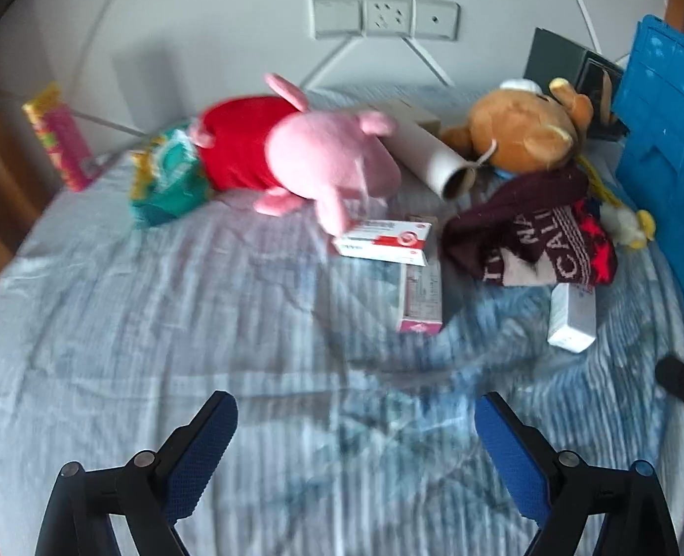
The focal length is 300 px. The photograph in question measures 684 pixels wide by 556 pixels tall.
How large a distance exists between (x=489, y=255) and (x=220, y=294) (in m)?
0.213

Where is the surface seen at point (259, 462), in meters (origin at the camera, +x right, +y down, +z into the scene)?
(-0.053, 0.113, 0.159)

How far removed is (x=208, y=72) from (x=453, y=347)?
54.9 centimetres

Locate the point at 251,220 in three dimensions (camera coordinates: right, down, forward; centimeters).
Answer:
(-8.4, -5.4, 27.3)

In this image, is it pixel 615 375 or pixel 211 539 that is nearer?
pixel 211 539

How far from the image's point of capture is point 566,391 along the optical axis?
6.68 inches

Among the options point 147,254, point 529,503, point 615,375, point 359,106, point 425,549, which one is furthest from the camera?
point 359,106

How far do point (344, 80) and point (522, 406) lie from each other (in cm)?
55.3

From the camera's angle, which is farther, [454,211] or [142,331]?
[454,211]

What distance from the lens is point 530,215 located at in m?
0.231

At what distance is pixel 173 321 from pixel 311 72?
46.6cm

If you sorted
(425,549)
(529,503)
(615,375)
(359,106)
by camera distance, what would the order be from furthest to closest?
(359,106), (615,375), (425,549), (529,503)

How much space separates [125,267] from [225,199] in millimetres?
127

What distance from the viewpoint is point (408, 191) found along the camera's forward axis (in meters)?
0.285

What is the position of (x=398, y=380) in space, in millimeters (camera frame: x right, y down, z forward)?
(36, 65, 186)

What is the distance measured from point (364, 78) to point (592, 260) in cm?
48.6

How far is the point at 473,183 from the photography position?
11.50 inches

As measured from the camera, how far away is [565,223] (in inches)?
7.90

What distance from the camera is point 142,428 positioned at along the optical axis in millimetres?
169

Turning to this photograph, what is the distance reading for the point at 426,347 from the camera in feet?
0.647

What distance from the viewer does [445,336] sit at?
0.200 meters

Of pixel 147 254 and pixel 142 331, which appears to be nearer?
pixel 142 331

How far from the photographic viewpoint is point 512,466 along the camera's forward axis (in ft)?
0.225
